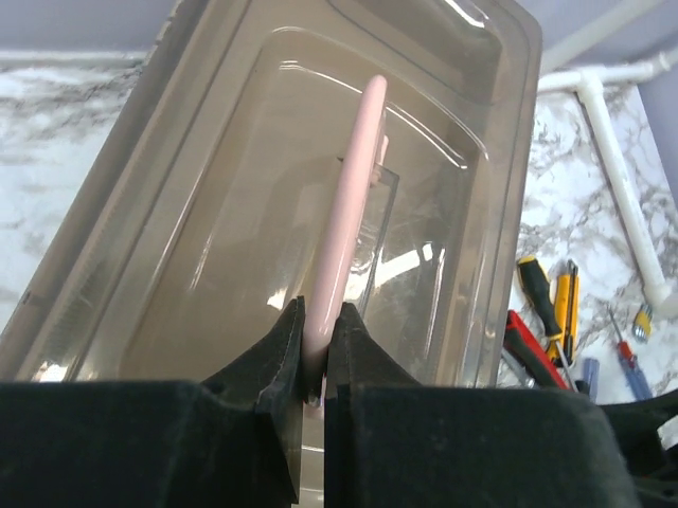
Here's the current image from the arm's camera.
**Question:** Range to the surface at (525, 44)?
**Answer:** Around 9.2 inches.

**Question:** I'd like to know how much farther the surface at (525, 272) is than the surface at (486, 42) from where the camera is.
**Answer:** Around 10.4 inches.

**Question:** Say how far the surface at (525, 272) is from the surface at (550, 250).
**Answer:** Around 3.3 inches.

